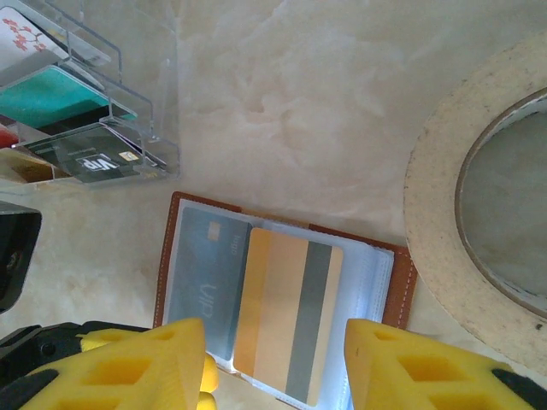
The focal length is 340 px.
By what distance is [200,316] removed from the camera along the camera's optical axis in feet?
0.689

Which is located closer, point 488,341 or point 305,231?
point 488,341

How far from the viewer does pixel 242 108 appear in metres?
0.206

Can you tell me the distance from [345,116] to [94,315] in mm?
252

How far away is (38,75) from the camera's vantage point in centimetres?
17.7

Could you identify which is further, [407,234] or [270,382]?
[270,382]

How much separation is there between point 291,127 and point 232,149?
0.042m

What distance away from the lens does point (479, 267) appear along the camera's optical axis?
0.385 ft

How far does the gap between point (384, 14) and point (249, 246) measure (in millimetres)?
139

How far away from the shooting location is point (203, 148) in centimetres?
22.1

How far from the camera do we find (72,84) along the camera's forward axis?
0.184m

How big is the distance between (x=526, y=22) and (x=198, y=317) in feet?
0.733

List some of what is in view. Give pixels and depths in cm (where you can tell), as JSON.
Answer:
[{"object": "clear rack", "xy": [102, 129]}, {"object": "yellow-gold card", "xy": [287, 315], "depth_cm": 18.0}, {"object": "grey-blue card", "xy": [200, 283], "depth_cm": 21.0}]

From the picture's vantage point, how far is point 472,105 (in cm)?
11.8

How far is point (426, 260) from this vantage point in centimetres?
12.5

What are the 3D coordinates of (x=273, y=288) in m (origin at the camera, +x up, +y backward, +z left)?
(-0.043, -0.183, 0.000)

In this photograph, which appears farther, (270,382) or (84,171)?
(84,171)

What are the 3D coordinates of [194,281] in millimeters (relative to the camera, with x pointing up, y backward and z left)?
(-46, -212, 50)
